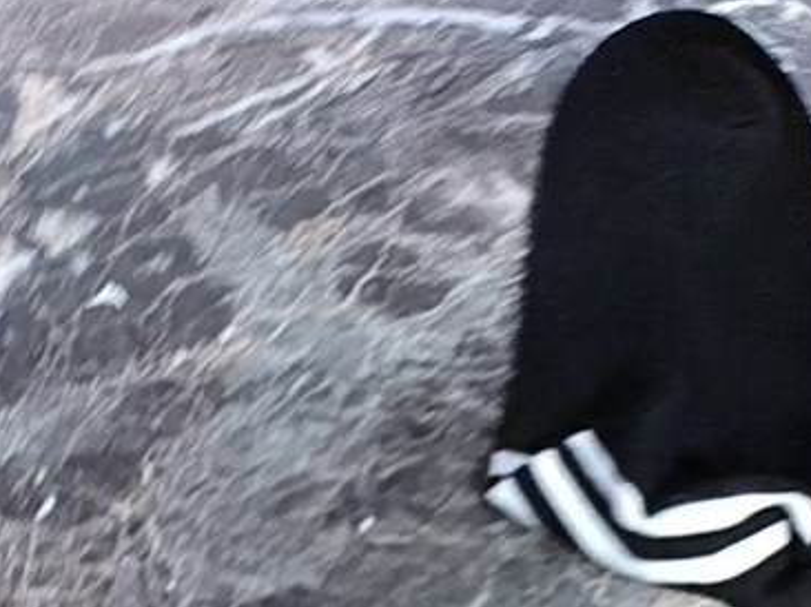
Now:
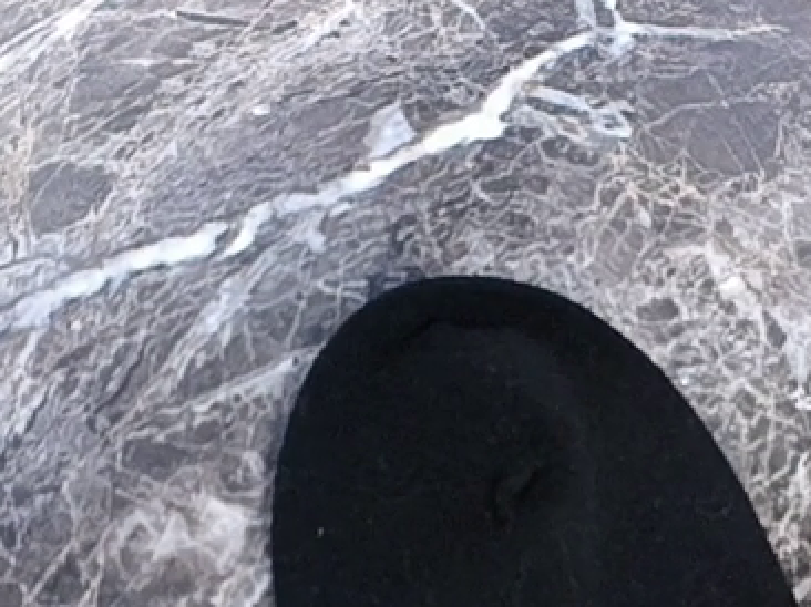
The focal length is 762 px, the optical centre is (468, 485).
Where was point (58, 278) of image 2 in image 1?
[395, 5]
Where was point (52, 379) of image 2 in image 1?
[384, 65]
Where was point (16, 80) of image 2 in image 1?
out of view
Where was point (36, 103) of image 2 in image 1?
out of view
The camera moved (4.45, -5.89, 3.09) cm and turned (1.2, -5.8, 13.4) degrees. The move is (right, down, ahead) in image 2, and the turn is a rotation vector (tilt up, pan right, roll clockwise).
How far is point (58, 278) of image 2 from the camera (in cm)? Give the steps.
Same point in image 1: (395, 5)
Lens distortion: too large to triangulate
Estimated depth ≈ 11.2 cm
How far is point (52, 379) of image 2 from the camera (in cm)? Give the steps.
Same point in image 1: (384, 65)
Lens distortion: too large to triangulate
Estimated depth ≈ 10.8 cm
